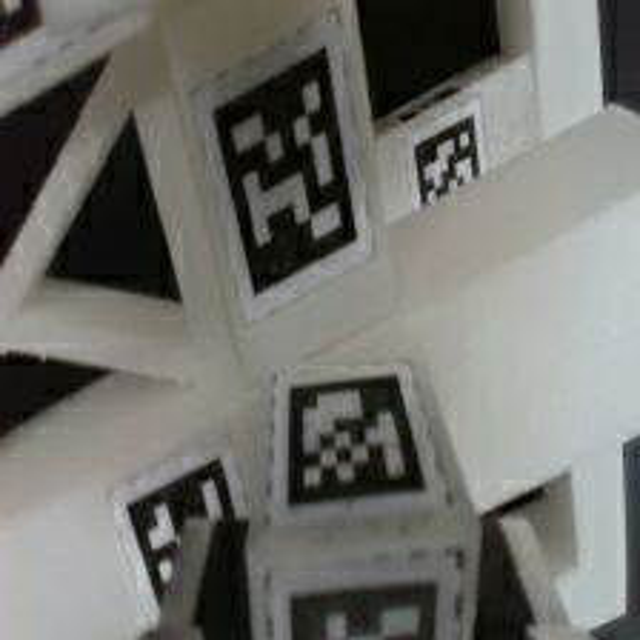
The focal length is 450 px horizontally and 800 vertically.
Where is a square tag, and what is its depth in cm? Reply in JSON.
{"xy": [355, 441], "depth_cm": 6.9}
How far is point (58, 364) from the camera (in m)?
0.181
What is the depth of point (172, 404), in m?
0.094
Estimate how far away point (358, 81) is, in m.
0.075
